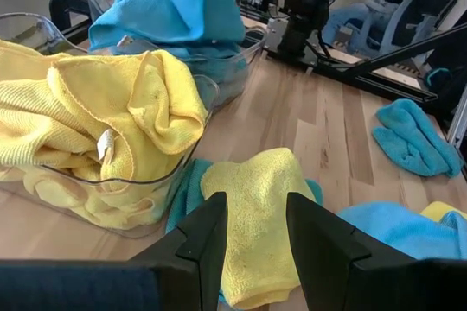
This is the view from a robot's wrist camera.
If someone dragged the leftover teal cloth at (410, 142) to the small white tag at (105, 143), would that drag bring the object closer to the camera or farther from it?
closer
Imagine someone sliding the leftover teal cloth at (410, 142) over to the yellow towel at (256, 181). Right or left, in the image?
left
Given the location of the yellow towel at (256, 181), what camera-frame translation (left/right, up/down, forward/back) would bring the small white tag at (105, 143) to it? I need it in millimeters.
right: 115 mm; down: 34 mm; forward: 87 mm
